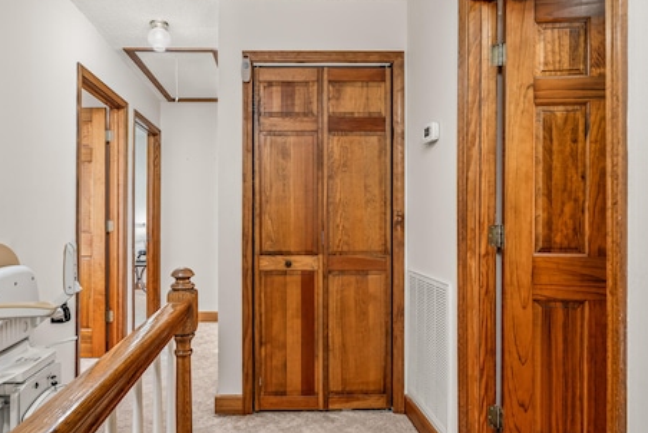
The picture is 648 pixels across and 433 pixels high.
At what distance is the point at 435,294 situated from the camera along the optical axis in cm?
243

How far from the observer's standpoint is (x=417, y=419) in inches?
104

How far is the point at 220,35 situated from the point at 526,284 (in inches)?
83.9

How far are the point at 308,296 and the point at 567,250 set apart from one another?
142 centimetres

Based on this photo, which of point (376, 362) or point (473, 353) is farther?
point (376, 362)

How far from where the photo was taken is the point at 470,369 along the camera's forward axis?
2.08 m

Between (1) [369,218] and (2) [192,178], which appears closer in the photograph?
(1) [369,218]

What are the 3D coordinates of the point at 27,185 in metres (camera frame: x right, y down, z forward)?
(-1.48, -0.15, 2.24)

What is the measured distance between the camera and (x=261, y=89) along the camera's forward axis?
2.84 meters

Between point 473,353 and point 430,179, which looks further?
point 430,179

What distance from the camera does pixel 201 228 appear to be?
5164 millimetres

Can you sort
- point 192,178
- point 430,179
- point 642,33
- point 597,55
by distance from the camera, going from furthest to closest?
point 192,178 → point 430,179 → point 597,55 → point 642,33

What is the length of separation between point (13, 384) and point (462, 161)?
197cm

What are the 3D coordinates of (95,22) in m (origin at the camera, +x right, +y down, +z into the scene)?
(-1.54, -1.31, 3.02)

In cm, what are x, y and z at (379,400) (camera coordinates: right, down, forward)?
(32, 110, 291)

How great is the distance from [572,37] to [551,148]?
45 centimetres

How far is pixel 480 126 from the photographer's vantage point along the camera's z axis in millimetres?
2022

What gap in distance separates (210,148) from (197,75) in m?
1.05

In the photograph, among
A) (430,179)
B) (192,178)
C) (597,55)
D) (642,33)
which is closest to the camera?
(642,33)

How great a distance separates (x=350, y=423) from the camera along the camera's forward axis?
2.72 metres

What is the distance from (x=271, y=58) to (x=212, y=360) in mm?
2375

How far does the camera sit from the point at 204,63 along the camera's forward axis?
4.00 metres

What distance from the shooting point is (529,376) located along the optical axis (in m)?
2.03
